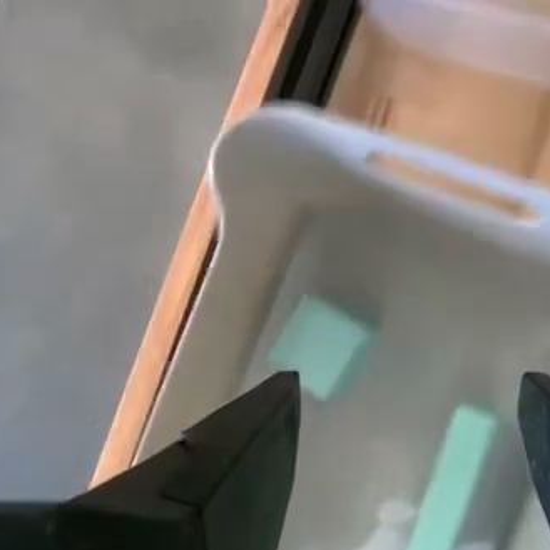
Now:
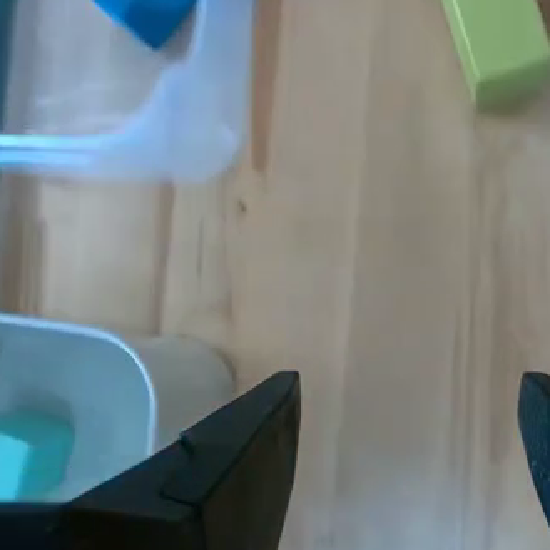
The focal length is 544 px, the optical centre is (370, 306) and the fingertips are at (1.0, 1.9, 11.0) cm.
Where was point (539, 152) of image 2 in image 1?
out of view
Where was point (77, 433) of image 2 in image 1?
[383, 335]
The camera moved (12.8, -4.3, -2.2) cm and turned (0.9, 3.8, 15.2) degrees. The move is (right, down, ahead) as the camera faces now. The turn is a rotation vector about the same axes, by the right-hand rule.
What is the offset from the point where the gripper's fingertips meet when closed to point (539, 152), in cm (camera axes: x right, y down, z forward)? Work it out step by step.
Match in image 1: out of view, so can't triangulate
Depth by eye ≈ 21.9 cm
Right of the camera = (x − centre x) × depth / focal length = (539 − 370) × 21.9 / 544 = 6.8 cm
Down from the camera = (y − centre y) × depth / focal length = (152 − 306) × 21.9 / 544 = -6.2 cm
Offset = (right, down, depth) − fingertips = (6.8, -6.2, 21.9) − (1.0, 1.9, 11.0) = (5.8, -8.1, 10.9) cm
Between the fingers? no
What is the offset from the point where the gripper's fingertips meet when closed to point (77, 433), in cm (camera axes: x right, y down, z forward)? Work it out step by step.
Match in image 1: (383, 335)
Lens distortion: small
With the camera's turn undone = (383, 335) rotated by (-0.9, -3.8, -15.2) degrees = (356, 344)
Shift in x = 356 − 77 = 279 px
Pixels from centre = 356 − 370 = -14 px
Depth = (focal length × move right − pixels from centre × move ahead) / shift = (544 × 12.8 − (-14) × (-2.2)) / 279 = (6963.2 − 30.8) / 279 = 6932.4 / 279 = 24.8 cm
Right of the camera ≈ -13.5 cm
Down from the camera ≈ 5.9 cm
Offset = (right, down, depth) − fingertips = (-13.5, 5.9, 24.8) − (1.0, 1.9, 11.0) = (-14.5, 4.0, 13.8) cm
Between the fingers? no
